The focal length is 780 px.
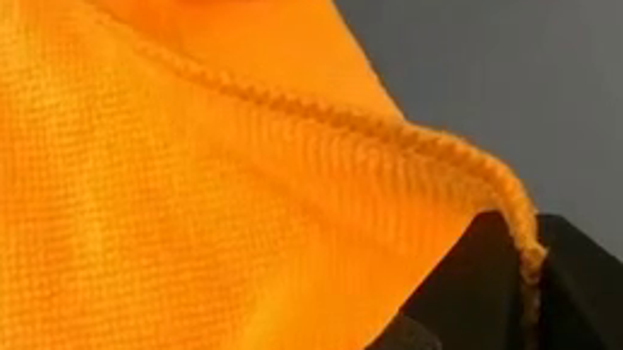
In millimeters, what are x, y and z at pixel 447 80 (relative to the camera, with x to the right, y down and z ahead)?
(30, -21, 169)

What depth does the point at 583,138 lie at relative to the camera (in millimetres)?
166

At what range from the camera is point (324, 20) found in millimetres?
168

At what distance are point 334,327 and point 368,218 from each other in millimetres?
20

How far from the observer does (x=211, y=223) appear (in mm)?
151

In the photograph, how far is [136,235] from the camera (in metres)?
0.151

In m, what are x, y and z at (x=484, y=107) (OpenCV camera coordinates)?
(0.038, -0.015, 0.167)

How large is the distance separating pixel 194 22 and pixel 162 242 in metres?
0.048

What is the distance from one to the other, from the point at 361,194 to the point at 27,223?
0.200 ft

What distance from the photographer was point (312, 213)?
0.147 meters

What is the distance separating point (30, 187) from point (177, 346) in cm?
4.1

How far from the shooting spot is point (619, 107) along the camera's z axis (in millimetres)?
169

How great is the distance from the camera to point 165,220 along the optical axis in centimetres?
15.2

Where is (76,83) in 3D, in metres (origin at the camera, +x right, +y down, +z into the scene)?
(-0.044, -0.018, 0.160)

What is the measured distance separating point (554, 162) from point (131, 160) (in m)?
0.086

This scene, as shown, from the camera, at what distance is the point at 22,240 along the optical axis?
0.494ft

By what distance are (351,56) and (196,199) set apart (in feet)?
0.143

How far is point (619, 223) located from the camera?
0.159 metres
